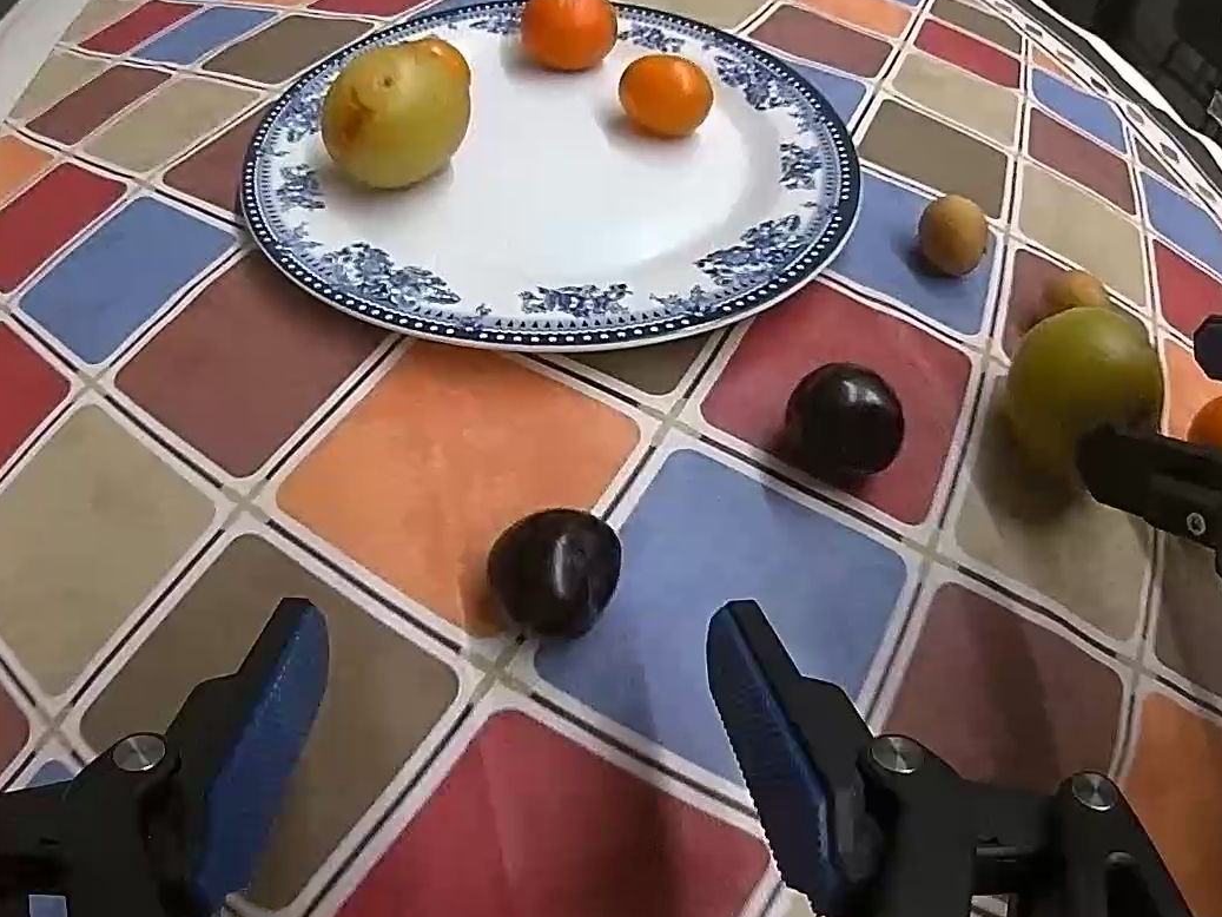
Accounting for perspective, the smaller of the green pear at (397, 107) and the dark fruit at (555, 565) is the dark fruit.
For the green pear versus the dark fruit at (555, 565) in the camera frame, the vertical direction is up.
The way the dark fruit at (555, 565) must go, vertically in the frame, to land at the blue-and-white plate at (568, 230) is up.
